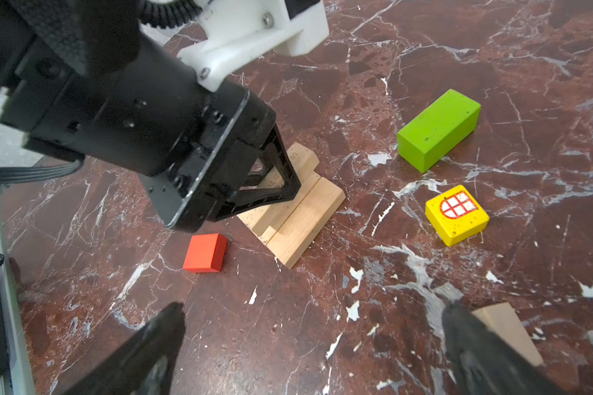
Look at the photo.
To move the yellow cube near (457, 217) away from the middle of the image, do I slide it left or right?
Right

If the gripper closed right now aiming at the green bar, on which side of the green bar, from the camera's view, would the gripper close, right or left?
Left

Which half of the photo, left or right, would you crop off to keep the green bar?
Left

